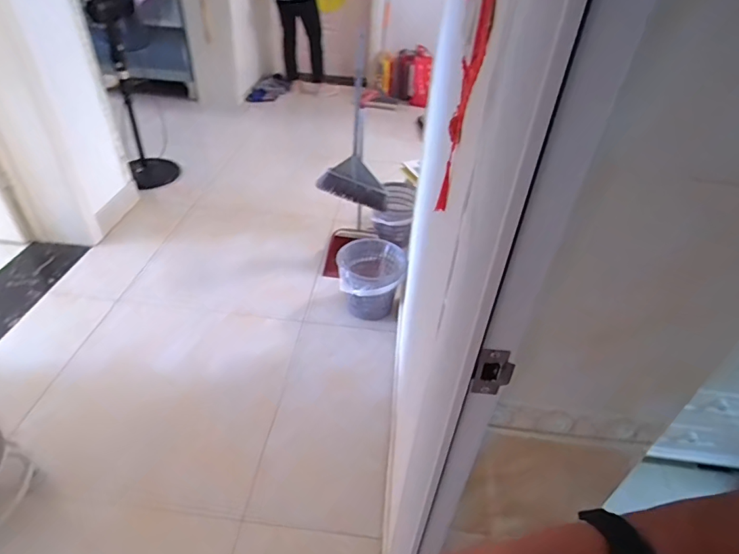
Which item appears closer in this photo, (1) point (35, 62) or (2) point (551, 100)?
(2) point (551, 100)

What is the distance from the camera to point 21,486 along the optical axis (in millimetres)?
1280

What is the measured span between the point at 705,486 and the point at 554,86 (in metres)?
1.797

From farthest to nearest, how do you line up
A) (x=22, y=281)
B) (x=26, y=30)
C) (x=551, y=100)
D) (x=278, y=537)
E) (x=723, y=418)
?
(x=22, y=281) → (x=26, y=30) → (x=723, y=418) → (x=278, y=537) → (x=551, y=100)

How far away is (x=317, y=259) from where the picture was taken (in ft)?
7.313

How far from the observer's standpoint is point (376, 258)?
2025 millimetres

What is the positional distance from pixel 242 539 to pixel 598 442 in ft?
3.230

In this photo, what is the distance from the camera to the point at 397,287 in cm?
196.2

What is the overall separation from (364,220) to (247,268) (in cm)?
64.7

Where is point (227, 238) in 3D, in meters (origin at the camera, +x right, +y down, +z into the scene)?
(-0.706, -0.191, 2.271)

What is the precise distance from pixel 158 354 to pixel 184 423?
1.132ft

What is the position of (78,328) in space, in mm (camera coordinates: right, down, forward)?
(-1175, 208, 1842)

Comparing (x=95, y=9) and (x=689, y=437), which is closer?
(x=689, y=437)

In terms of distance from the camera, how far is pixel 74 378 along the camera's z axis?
1709 millimetres

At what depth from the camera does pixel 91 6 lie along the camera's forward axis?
222.7cm

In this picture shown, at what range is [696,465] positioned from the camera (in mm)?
1532

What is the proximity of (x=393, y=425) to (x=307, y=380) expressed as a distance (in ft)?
1.460

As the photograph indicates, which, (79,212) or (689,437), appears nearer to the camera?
(689,437)

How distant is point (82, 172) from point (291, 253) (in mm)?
1034

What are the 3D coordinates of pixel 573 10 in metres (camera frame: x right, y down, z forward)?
(0.118, -0.154, 0.265)

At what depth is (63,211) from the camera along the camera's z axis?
7.056ft

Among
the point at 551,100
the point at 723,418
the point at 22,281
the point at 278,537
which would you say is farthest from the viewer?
the point at 22,281

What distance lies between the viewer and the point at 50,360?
5.618ft
